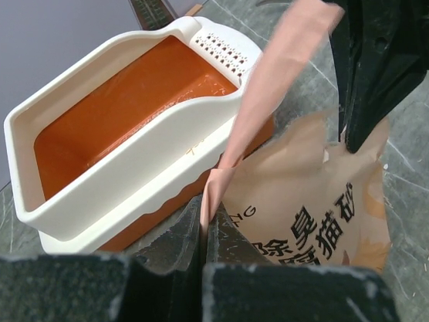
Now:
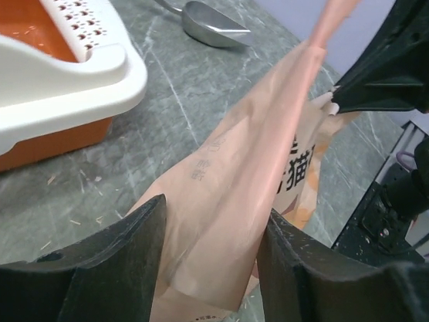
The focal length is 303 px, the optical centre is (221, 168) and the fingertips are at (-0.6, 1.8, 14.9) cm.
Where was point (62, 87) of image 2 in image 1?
[232, 111]
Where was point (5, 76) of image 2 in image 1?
[202, 120]
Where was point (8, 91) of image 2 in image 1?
[206, 127]
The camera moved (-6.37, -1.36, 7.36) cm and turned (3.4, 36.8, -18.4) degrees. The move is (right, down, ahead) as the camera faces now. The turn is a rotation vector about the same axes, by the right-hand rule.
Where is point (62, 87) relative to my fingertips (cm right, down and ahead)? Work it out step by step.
Match in image 1: (232, 111)
Lens distortion: small, but the parallax is too slight for a reliable depth
Depth ≈ 24.1 cm
Right of the camera ≈ -12.8 cm
Down from the camera ≈ -6.5 cm
Offset = (right, down, depth) − fingertips = (-12.8, -6.5, 24.1) − (-0.6, 1.8, 14.9) = (-12.2, -8.3, 9.2) cm
Between the fingers? no
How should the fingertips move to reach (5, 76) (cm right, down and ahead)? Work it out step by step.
Match in image 1: (202, 120)
Lens distortion: small, but the parallax is too slight for a reliable depth
Depth ≈ 20.9 cm
Right of the camera ≈ -15.1 cm
Down from the camera ≈ -6.4 cm
Offset = (right, down, depth) − fingertips = (-15.1, -6.4, 20.9) − (-0.6, 1.8, 14.9) = (-14.5, -8.2, 6.0) cm
Between the fingers? no
